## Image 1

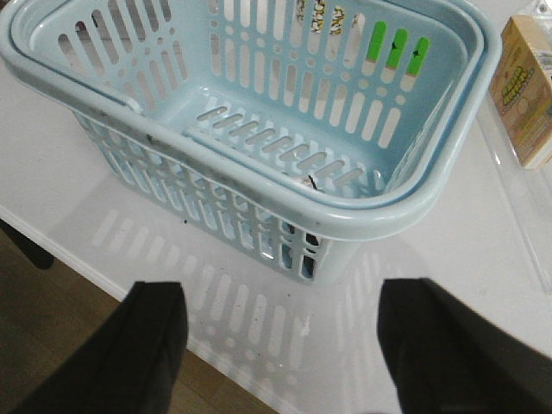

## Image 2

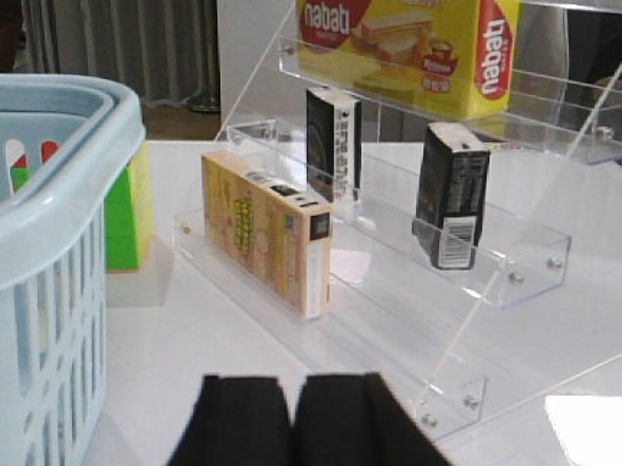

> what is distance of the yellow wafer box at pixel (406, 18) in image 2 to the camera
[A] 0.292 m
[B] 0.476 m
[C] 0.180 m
B
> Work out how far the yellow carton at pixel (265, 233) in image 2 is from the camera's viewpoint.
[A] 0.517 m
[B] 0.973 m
A
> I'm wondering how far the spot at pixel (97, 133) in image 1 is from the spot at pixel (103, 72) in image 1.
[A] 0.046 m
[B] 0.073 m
B
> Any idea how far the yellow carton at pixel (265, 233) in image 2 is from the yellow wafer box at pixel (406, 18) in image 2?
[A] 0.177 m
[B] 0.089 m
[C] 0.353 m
A
